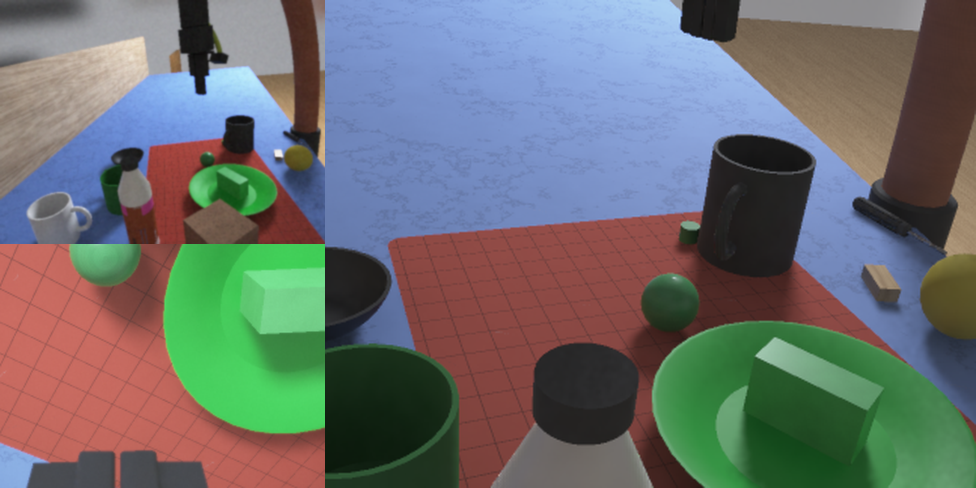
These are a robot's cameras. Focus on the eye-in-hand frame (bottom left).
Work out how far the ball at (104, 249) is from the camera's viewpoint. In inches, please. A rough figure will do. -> Roughly 9 in
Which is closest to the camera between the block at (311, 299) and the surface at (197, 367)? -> The block at (311, 299)
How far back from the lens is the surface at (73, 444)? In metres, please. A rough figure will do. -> Roughly 0.34 m
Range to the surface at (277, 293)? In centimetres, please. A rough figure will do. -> Roughly 26 cm
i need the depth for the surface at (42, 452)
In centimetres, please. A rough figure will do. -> Roughly 34 cm
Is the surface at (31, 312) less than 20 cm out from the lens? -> No
